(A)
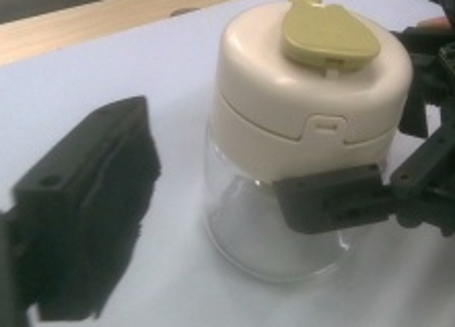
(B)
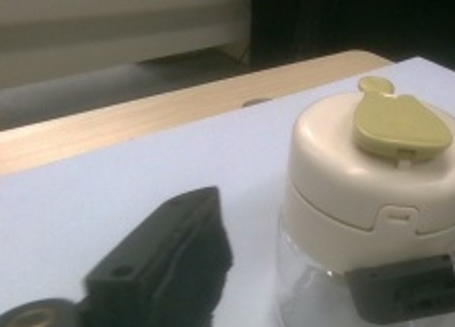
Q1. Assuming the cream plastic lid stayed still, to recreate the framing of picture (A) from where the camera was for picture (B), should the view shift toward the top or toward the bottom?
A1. toward the bottom

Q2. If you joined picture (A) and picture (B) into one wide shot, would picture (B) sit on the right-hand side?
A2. no

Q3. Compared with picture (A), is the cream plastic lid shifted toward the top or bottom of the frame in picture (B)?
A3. bottom

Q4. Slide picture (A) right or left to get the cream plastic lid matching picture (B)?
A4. right

